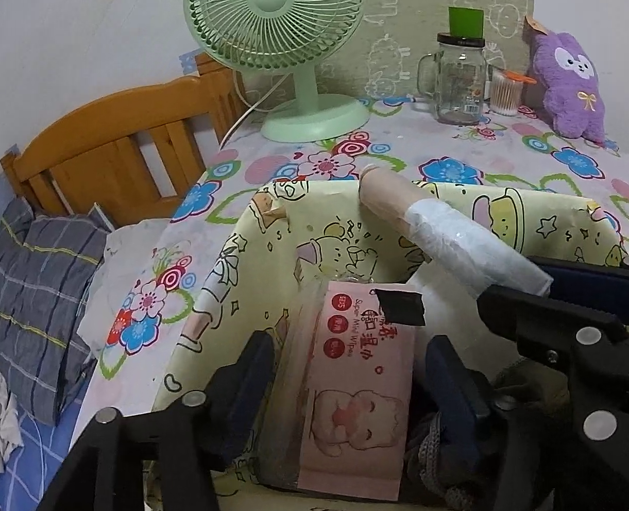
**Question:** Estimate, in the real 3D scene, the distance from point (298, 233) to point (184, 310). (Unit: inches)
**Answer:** Around 5.2 in, point to point.

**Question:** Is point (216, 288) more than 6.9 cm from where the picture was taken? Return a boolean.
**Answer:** True

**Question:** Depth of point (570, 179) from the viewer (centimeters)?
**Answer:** I'd estimate 29.5 cm.

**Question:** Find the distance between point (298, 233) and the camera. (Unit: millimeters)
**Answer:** Roughly 183 mm.

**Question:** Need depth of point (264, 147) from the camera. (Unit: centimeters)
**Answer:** About 44.0 cm.

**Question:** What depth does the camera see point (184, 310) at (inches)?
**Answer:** Somewhere near 9.7 in.

